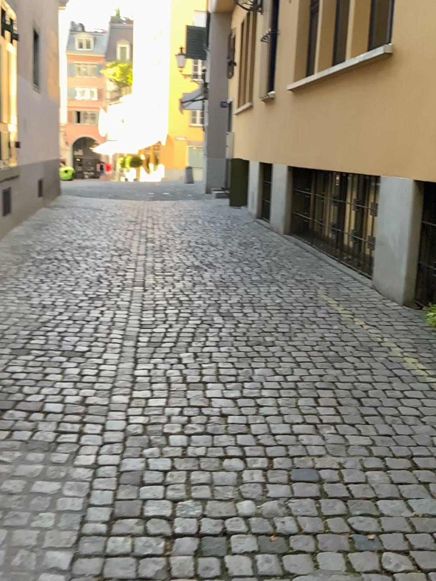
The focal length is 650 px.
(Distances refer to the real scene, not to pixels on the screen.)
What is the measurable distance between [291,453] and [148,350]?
1514mm

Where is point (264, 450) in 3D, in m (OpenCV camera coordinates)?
(0.19, 0.67, 2.79)

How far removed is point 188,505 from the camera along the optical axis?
2.36 m

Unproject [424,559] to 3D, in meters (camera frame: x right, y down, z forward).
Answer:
(0.64, 0.83, 2.09)

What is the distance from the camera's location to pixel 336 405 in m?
3.27

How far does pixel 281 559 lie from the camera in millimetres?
2073

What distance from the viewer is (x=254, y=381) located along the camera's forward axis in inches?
141

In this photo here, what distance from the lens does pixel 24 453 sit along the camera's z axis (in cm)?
267

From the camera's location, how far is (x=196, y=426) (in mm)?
3016

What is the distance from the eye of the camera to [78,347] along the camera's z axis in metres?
4.05

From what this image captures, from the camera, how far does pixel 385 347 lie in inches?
164

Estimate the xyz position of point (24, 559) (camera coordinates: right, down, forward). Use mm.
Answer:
(-592, 821, 2024)

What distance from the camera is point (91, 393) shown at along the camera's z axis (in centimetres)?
336
